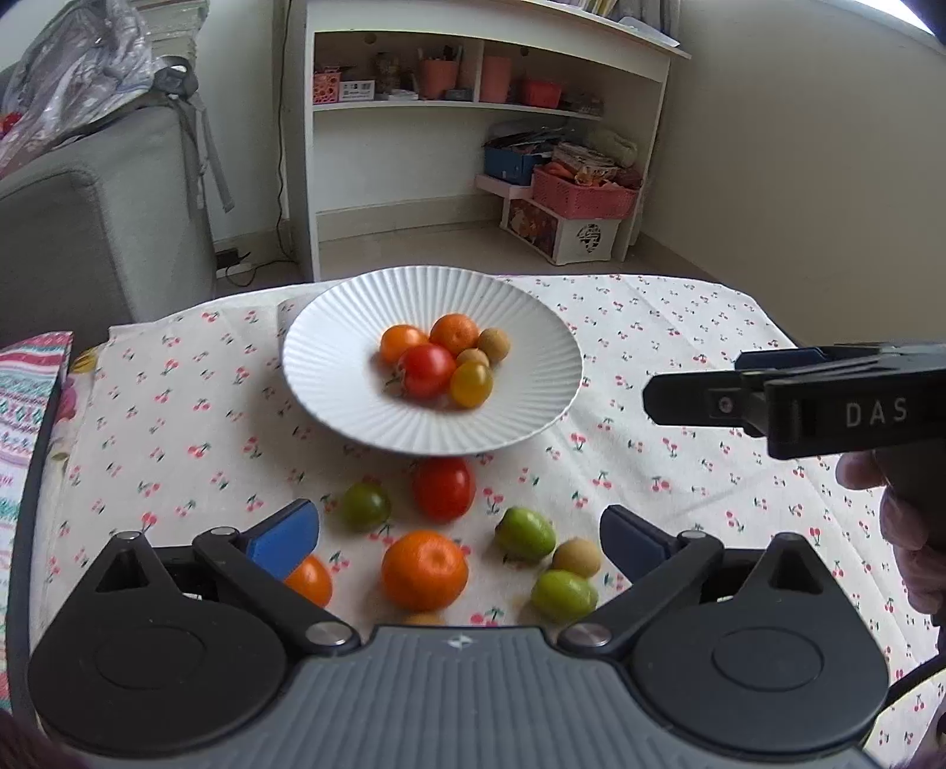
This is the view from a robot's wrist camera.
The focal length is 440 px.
<question>will need to grip the red tomato located at x=444, y=488, how wide is it</question>
<answer>0.036 m</answer>
<question>For this photo, is the white ribbed plate or the red tomato located at x=444, y=488 closer to the camera?</question>
<answer>the red tomato</answer>
<question>How far is it from the green tomato located at x=365, y=506 over to the yellow tomato located at x=472, y=383?</question>
<answer>0.106 m</answer>
